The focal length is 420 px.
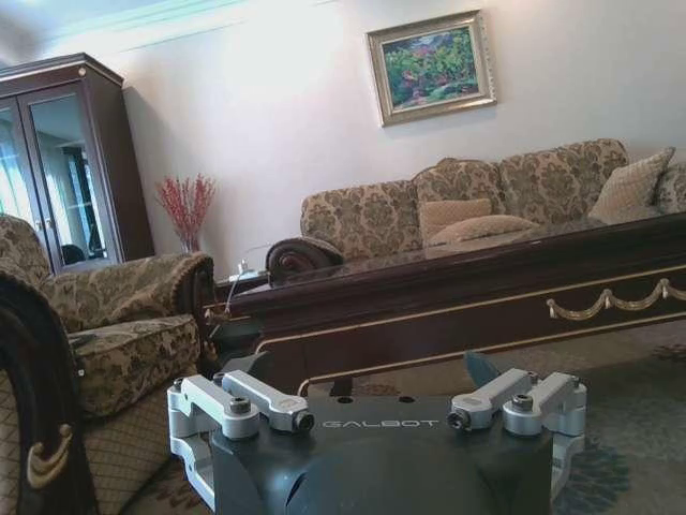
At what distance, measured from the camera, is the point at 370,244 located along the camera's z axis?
263.1 cm

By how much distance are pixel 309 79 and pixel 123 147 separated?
54.09 inches

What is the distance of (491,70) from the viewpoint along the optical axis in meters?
2.880

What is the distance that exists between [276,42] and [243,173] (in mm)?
954

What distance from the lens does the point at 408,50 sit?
291.0 centimetres

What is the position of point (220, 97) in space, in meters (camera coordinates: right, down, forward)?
(-0.892, -1.192, 3.019)

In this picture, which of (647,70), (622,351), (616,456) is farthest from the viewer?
(647,70)

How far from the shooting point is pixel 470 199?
262.4 centimetres

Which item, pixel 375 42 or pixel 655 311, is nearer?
pixel 655 311

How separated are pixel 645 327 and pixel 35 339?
2.110m

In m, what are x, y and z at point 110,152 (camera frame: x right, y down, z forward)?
(-1.535, -0.725, 2.756)

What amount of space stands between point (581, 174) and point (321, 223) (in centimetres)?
162.0

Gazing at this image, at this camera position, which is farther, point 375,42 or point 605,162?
point 375,42

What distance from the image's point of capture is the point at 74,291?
1586 mm

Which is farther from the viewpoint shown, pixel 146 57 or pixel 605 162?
pixel 146 57

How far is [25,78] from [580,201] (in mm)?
3519

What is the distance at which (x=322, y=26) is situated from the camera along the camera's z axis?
2958 mm

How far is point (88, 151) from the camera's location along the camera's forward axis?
267.6 cm

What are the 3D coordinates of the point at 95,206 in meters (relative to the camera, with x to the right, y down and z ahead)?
(-1.591, -0.363, 2.684)

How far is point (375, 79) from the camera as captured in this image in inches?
115.50

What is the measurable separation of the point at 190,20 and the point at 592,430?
3.398m

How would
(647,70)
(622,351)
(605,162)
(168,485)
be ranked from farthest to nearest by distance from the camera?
(647,70) → (605,162) → (622,351) → (168,485)

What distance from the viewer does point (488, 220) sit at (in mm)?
2102
